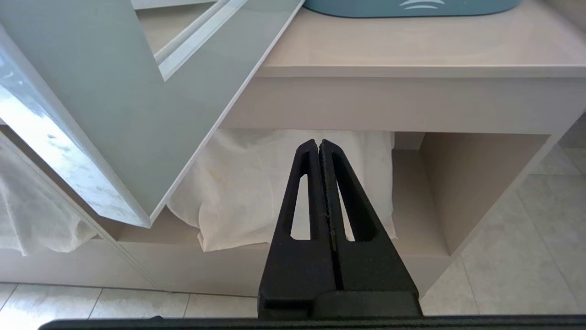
> If I'm looking through this camera, how far away is the spot at column 118, row 278?
0.970 meters
> Need the camera-distance difference: the spot at column 24, row 257 minus the spot at column 550, row 18.
0.481 meters
> Does the spot at column 571, row 57 or the spot at column 68, row 252 sit farther from the camera?
the spot at column 68, row 252
